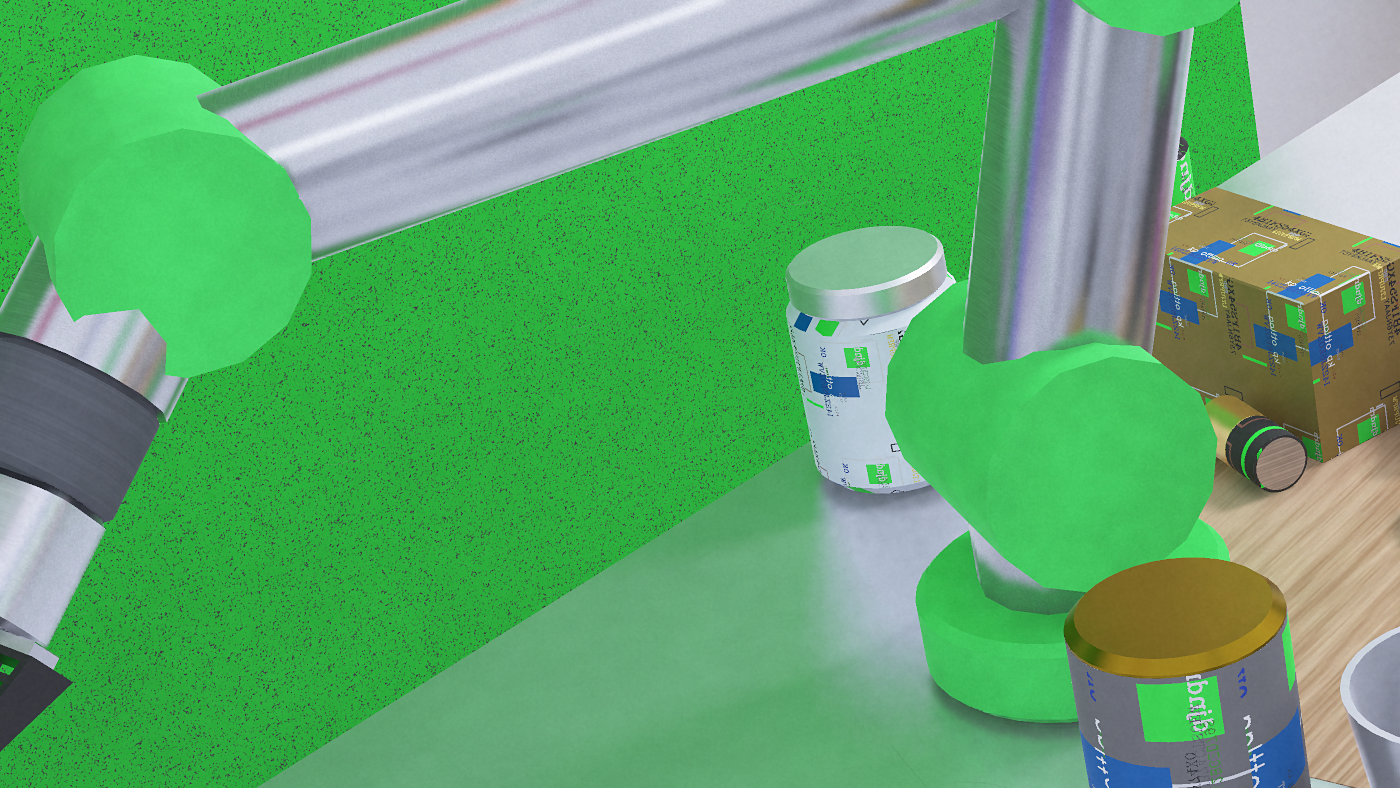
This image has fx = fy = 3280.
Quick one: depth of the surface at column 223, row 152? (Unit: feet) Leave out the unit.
3.8

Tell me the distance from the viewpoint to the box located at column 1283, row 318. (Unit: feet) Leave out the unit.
4.5

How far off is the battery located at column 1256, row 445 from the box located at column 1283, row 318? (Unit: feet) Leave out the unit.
0.2

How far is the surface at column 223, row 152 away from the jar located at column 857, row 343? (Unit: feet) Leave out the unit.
1.1

